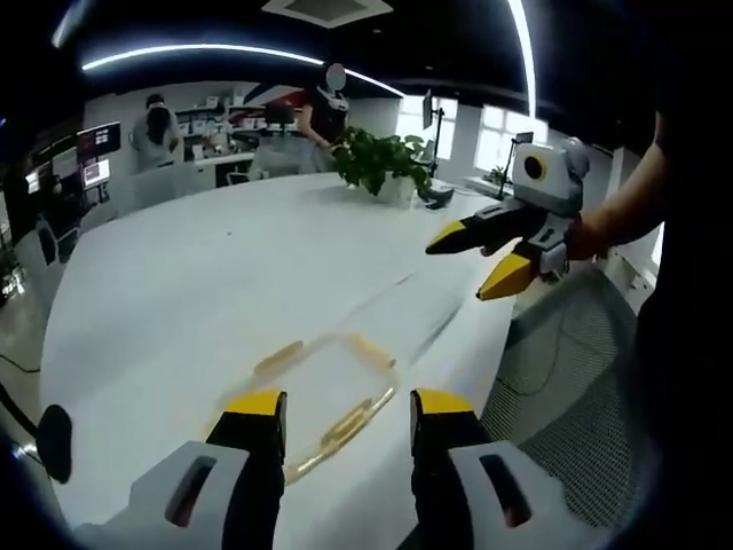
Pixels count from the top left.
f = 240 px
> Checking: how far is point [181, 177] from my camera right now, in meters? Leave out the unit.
0.826
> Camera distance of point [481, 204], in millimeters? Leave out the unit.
1279
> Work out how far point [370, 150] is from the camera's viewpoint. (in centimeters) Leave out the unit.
74.8
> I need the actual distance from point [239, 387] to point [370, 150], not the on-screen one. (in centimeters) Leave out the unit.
78.4
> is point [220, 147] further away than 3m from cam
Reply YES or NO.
YES.
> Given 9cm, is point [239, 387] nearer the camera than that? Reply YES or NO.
NO.
